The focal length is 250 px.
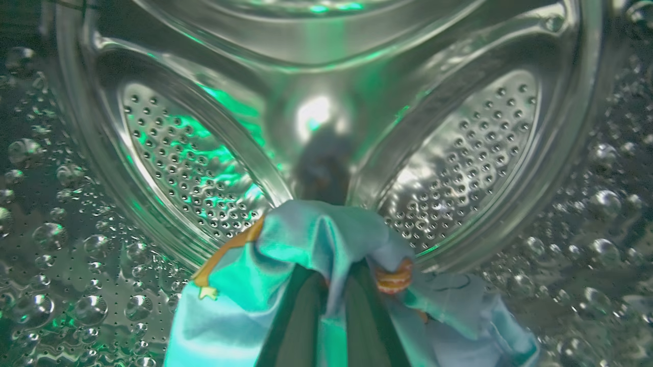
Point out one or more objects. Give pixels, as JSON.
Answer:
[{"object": "clothes", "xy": [306, 239]}, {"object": "washing machine", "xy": [459, 153]}]

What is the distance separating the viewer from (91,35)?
0.191m

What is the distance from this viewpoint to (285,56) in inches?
8.68

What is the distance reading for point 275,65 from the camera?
224 mm

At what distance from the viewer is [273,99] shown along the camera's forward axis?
0.237m
